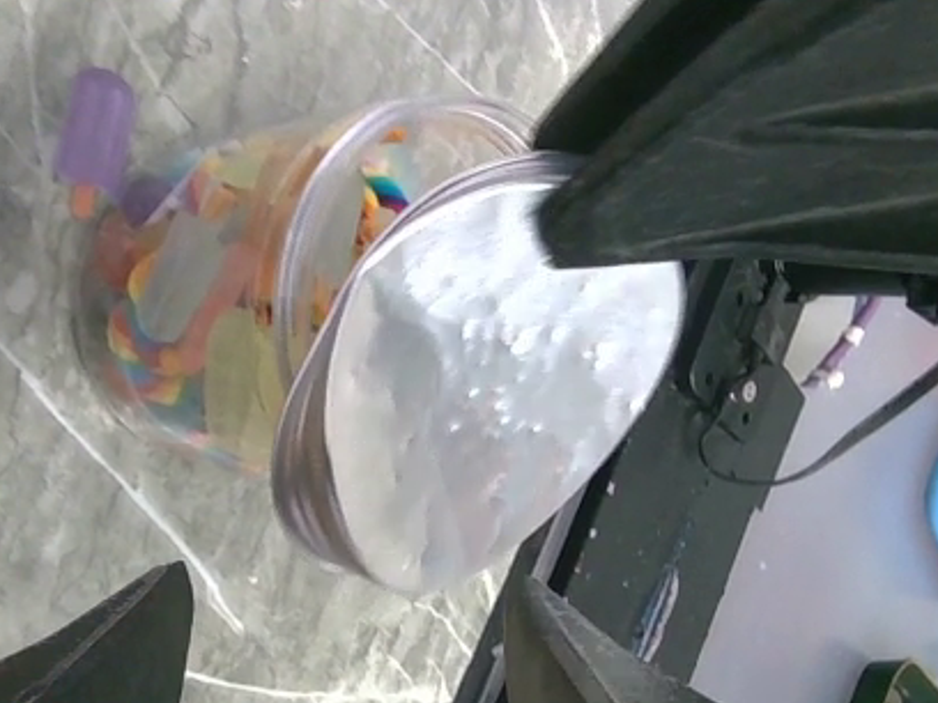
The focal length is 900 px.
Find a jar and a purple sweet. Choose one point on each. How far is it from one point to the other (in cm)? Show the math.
Jar: pixel (224, 256), depth ≈ 17.6 cm
Purple sweet: pixel (104, 106), depth ≈ 22.0 cm
Offset in the image plane ≈ 6.1 cm
Depth offset = 22.0 - 17.6 = 4.4 cm
Total distance = √(offset in the image plane² + depth offset²) = √(6.1² + 4.4²) = 7.5 cm
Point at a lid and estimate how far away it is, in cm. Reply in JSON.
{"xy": [472, 377], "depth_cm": 15.9}
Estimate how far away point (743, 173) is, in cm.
13.4
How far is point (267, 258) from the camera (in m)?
0.163
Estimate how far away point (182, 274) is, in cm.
18.9
